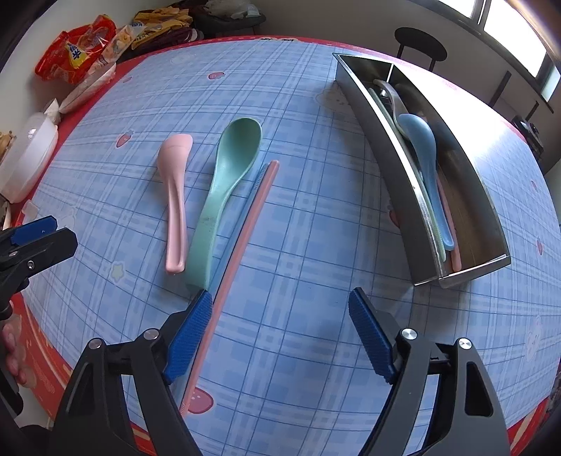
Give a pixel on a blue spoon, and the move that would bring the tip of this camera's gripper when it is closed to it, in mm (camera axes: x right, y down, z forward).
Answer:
(425, 157), offset (131, -105, 24)

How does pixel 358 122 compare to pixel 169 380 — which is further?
pixel 358 122

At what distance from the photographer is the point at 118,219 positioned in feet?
0.527

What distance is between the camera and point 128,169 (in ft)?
0.602

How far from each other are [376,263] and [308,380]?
9.2 centimetres

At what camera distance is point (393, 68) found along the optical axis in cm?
20.1

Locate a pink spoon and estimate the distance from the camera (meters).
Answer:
[173, 197], 0.157 meters

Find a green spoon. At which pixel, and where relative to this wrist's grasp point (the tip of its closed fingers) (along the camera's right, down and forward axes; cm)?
(225,186), offset (-4.0, -7.0, 2.1)

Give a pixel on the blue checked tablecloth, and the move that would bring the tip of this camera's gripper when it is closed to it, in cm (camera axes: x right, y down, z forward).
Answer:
(316, 216), offset (2.6, -4.9, 2.7)

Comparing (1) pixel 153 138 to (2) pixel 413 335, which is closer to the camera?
(2) pixel 413 335

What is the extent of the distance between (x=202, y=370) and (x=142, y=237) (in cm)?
11.4

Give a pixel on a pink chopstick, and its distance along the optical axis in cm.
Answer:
[247,232], 15.2 cm

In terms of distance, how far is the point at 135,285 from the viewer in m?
0.139

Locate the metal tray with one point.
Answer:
(470, 197)

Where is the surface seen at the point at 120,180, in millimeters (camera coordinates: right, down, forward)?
(-168, -56, 178)

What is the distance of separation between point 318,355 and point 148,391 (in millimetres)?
106

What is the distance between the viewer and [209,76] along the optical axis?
0.247m

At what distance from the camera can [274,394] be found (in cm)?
11.0

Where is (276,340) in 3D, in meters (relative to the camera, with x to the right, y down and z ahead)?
(-0.001, 0.067, 0.125)

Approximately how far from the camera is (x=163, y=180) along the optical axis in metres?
0.164

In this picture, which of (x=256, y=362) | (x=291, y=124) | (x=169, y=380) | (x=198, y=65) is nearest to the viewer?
(x=169, y=380)

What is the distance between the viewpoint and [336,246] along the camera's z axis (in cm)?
14.7

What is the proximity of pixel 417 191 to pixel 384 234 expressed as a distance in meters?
0.044
